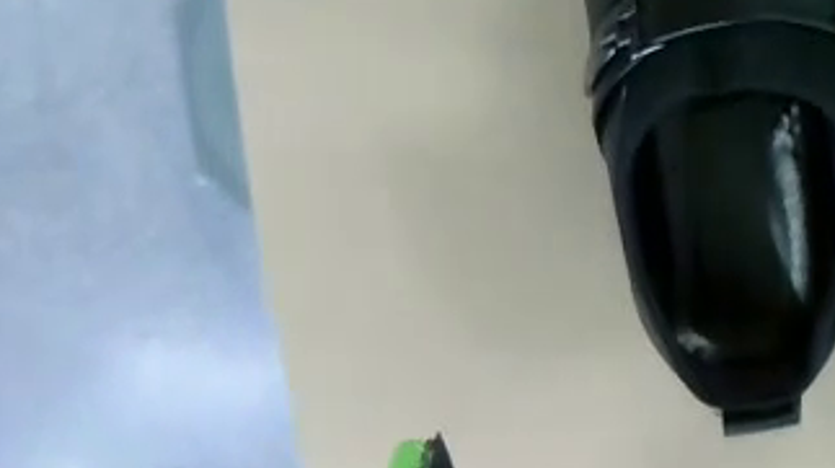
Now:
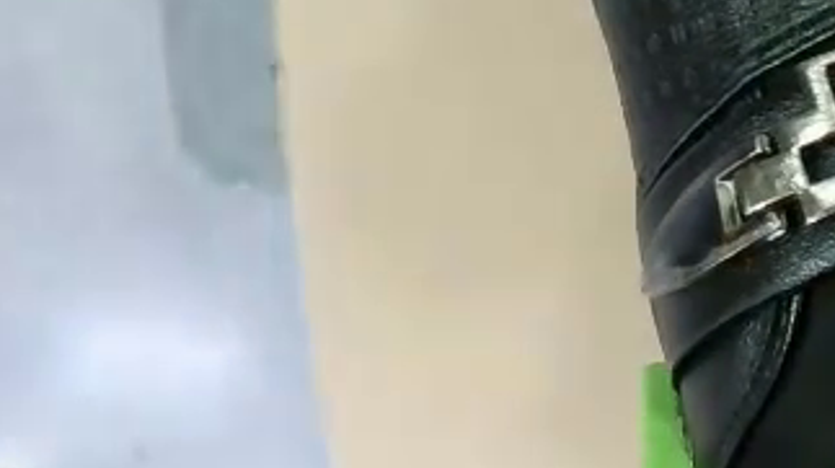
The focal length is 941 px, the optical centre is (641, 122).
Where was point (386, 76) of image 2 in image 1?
[336, 90]
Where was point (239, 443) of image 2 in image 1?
[269, 465]
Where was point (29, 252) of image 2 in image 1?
[60, 275]
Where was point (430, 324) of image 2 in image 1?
[392, 344]
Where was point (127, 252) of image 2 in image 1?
[156, 275]
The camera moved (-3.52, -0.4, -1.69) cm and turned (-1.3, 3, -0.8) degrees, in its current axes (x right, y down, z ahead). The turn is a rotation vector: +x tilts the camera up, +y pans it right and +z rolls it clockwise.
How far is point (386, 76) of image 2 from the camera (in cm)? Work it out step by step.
Same point in image 1: (336, 90)
Lens distortion: too large to triangulate
Estimated depth: about 35.5 cm
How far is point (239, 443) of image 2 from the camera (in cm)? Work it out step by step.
Same point in image 1: (269, 465)
Lens distortion: too large to triangulate
Estimated depth: about 153.0 cm
